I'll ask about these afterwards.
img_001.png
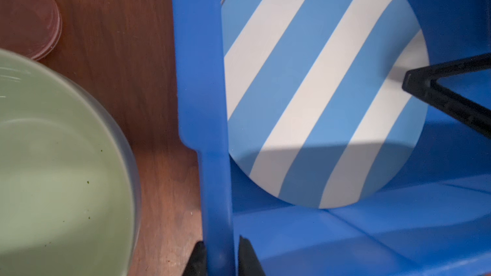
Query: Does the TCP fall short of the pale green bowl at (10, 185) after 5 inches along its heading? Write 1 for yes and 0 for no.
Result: 0
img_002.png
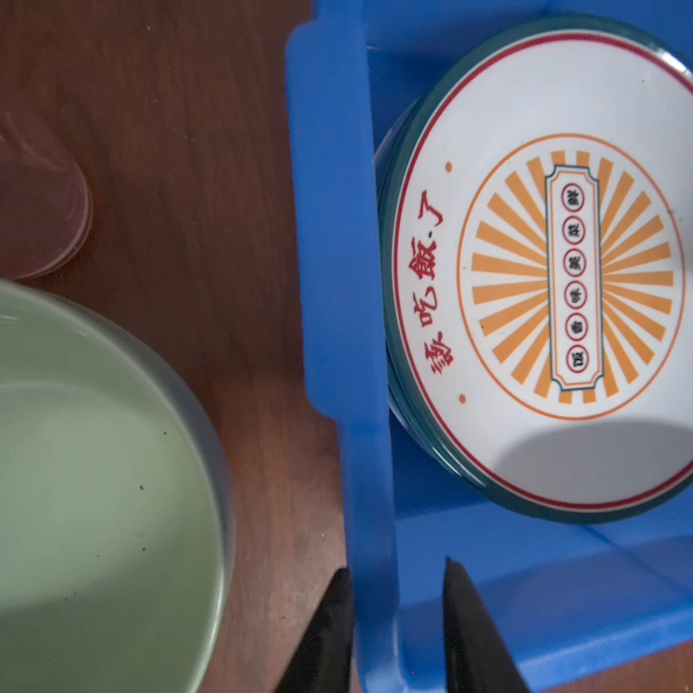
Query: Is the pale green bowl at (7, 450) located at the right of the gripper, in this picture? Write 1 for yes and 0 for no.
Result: 0
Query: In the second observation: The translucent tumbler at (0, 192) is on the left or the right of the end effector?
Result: left
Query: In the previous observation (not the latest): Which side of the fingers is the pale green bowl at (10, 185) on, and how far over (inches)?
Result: 5.9 to the left
